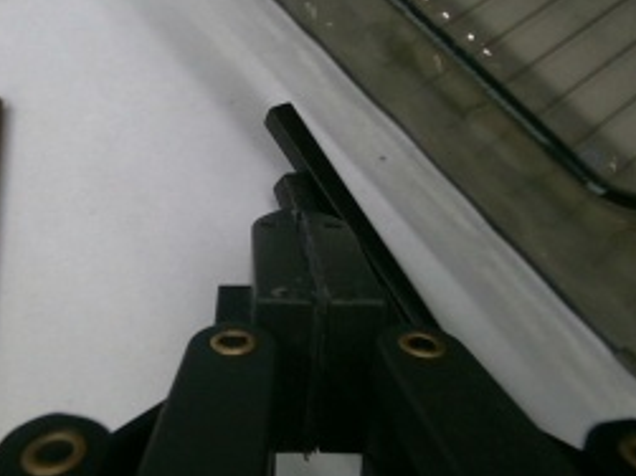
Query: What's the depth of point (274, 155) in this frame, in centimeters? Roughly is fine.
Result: Approximately 12 cm.
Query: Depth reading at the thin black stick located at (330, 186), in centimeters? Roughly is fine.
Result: 11 cm from the camera.
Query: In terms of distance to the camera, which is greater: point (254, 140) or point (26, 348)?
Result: That would be point (254, 140).
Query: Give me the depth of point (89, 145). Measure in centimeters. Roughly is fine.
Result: Depth: 12 cm.
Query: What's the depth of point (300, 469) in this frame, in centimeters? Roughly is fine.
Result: Close to 10 cm.
